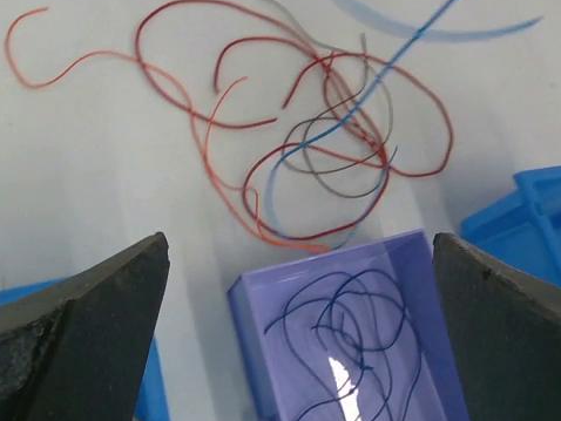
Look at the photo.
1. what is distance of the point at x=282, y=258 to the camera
Maybe 42.6 cm.
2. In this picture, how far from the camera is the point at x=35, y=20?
Its depth is about 44.2 cm.
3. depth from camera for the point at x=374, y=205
Somewhere near 47.4 cm.
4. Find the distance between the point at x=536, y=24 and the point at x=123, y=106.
roughly 61.8 cm
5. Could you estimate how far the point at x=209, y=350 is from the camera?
38.2 cm or so.
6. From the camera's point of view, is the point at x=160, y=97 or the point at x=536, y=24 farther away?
It would be the point at x=536, y=24.
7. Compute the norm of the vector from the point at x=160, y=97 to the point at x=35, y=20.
They're about 13.8 cm apart.
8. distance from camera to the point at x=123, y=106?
It's about 43.6 cm away.
